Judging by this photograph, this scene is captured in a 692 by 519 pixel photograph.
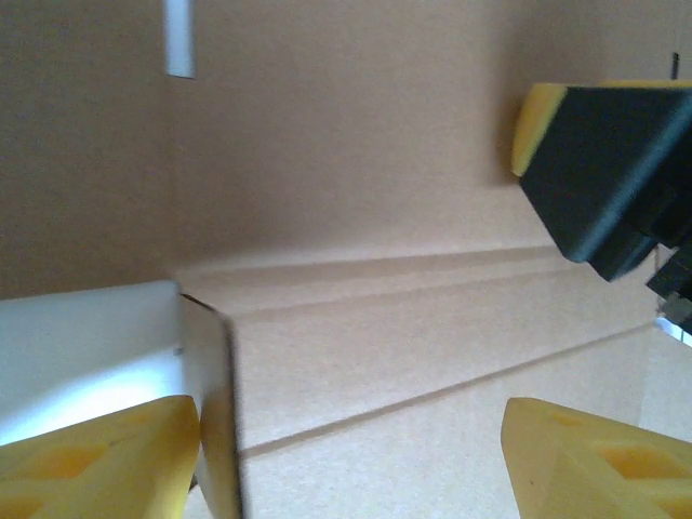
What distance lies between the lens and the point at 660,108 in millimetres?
115

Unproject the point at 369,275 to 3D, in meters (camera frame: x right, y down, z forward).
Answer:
(0.009, 0.004, 0.145)

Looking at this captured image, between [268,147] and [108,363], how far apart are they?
0.07 metres

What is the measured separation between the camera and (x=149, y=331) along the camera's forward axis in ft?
0.36

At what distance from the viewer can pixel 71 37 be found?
0.09 metres

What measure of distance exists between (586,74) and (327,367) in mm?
183

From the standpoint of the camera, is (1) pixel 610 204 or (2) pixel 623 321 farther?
(2) pixel 623 321

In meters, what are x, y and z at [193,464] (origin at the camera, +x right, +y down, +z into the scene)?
(-0.033, 0.044, 0.092)

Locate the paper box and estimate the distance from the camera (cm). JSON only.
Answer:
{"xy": [411, 358], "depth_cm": 16.1}

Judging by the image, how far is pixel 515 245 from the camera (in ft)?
0.61

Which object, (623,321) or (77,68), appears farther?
(623,321)

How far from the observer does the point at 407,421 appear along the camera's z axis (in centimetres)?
16.3

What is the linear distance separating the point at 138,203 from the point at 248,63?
4.7 cm

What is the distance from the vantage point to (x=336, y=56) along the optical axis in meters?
0.13

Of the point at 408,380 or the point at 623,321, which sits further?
the point at 623,321

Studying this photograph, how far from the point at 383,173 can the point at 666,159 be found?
3.22 inches

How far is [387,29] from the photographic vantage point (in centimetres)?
13.8

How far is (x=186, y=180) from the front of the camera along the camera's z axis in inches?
4.33
